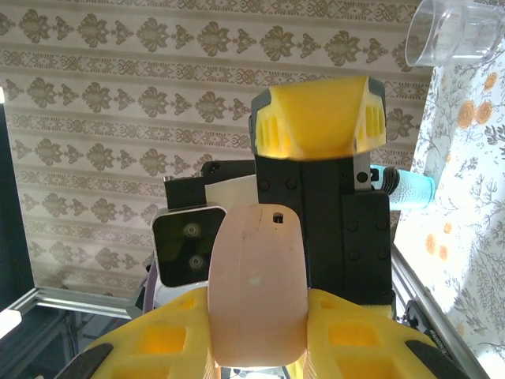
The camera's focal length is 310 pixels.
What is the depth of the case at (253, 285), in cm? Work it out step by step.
True size: about 2.6 cm
Edge pixels: (208, 285), (306, 285)
Apparent size = 306 - 208 = 98 px
Distance = focal length * true size / apparent size = 310 * 2.6 / 98 = 8.2 cm
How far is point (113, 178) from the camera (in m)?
0.77
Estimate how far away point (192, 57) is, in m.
0.67
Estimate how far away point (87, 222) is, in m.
0.82
